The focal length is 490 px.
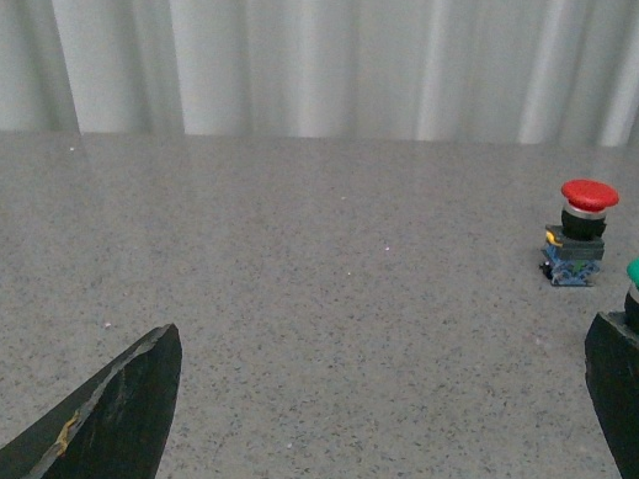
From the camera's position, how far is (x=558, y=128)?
2.192 ft

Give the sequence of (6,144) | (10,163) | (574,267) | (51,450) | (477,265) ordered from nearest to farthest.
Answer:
1. (51,450)
2. (574,267)
3. (477,265)
4. (10,163)
5. (6,144)

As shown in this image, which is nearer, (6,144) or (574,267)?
(574,267)

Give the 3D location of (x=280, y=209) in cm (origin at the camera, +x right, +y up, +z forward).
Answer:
(-3.9, 2.9, 49.2)

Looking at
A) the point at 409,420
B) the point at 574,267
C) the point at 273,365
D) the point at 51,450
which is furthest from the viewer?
the point at 574,267

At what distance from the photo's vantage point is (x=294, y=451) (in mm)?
252

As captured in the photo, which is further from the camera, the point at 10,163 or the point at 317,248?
the point at 10,163

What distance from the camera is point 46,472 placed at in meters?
0.06

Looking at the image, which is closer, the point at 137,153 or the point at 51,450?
the point at 51,450

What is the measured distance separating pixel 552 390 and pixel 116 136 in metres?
0.64

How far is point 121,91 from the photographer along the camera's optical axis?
0.68 meters

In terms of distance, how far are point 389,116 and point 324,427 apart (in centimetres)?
49.8

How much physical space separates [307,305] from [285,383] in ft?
0.25

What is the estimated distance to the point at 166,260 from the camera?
0.41m

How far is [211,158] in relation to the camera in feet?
2.05

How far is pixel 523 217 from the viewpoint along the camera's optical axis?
479 millimetres

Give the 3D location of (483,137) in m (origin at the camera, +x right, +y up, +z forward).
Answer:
(0.229, 0.143, 0.680)

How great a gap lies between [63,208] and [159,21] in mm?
285

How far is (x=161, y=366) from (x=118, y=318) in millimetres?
282

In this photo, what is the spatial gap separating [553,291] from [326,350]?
0.610 feet

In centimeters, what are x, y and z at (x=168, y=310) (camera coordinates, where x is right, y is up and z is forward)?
(-10.8, -5.1, 35.2)

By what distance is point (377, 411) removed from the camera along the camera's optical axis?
0.898 feet

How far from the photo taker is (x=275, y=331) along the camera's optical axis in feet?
1.09
